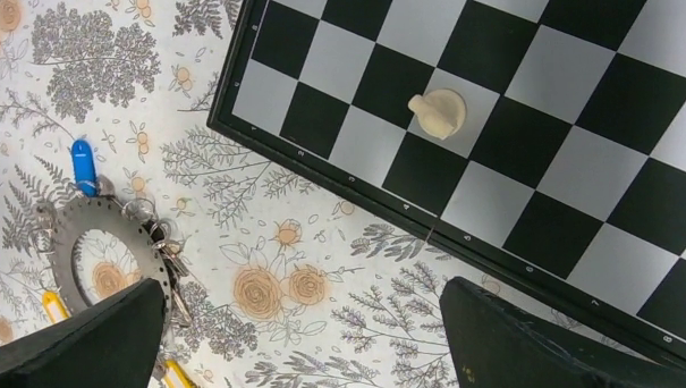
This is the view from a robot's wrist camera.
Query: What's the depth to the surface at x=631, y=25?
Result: Approx. 23.3 cm.
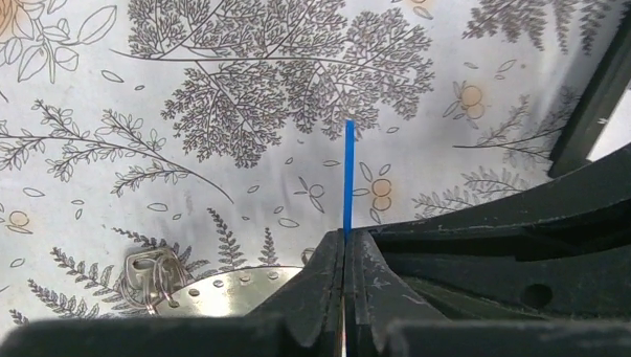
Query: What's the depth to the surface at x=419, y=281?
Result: Approx. 14.2 cm.
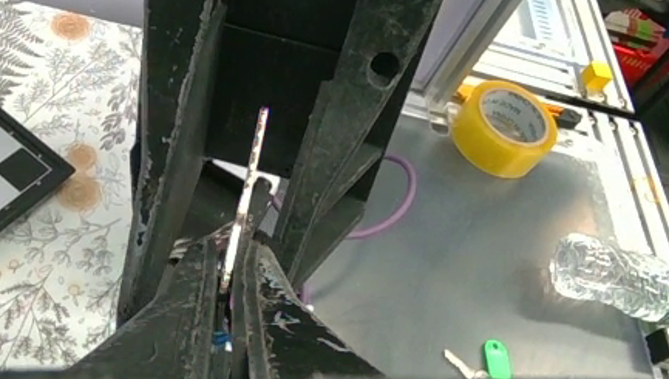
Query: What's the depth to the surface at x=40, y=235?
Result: Approx. 54.5 cm.
